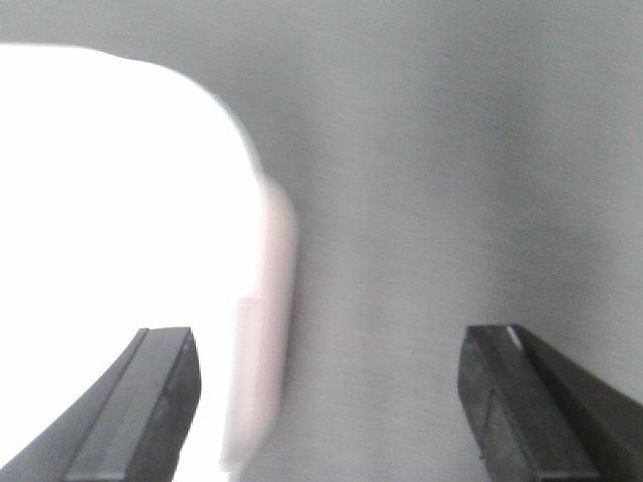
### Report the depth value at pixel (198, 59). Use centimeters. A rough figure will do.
Approximately 37 centimeters.

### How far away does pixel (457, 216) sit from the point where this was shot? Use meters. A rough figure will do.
Approximately 0.31 meters.

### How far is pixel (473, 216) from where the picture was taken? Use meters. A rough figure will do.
Approximately 0.31 meters.

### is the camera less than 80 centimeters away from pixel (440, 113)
Yes.

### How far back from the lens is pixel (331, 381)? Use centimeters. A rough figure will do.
Approximately 33 centimeters.

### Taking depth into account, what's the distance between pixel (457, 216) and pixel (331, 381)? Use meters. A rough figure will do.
Approximately 0.13 meters.

